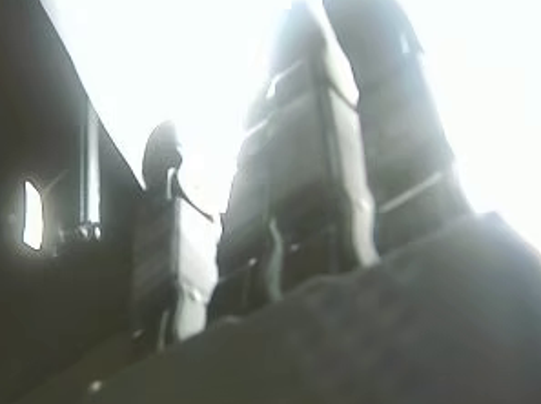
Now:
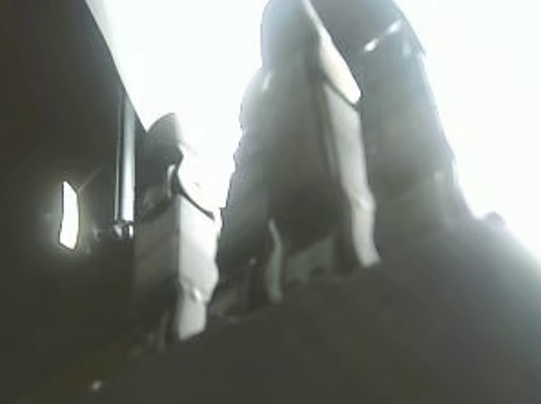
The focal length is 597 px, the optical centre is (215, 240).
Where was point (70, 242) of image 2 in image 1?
[34, 243]
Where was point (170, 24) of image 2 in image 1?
[125, 20]
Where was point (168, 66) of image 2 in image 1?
[125, 63]
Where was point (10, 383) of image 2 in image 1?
out of view
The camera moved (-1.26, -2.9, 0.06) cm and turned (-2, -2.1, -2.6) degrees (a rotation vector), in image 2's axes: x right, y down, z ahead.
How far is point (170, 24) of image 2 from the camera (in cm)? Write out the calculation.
Same point in image 1: (125, 20)
Lens distortion: small
With the camera's turn undone = (125, 20) rotated by (2, 2.1, 2.6) degrees = (157, -6)
Shift in y = -6 - 24 = -30 px
Pixels from centre = -6 - 240 = -246 px
Depth = (focal length * move down - pixels from centre * move ahead) / shift = (597 * (-2.9) - (-246) * 0.06) / (-30) = (-1731.3 - (-14.76)) / (-30) = -1716.54 / (-30) = 57.2 cm
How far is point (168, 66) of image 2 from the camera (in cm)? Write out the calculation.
Same point in image 1: (125, 63)
Lens distortion: small
With the camera's turn undone = (125, 63) rotated by (2, 2.1, 2.6) degrees = (155, 38)
Shift in y = 38 - 66 = -28 px
Pixels from centre = 38 - 240 = -202 px
Depth = (focal length * move down - pixels from centre * move ahead) / shift = (597 * (-2.9) - (-202) * 0.06) / (-28) = (-1731.3 - (-12.12)) / (-28) = -1719.18 / (-28) = 61.4 cm
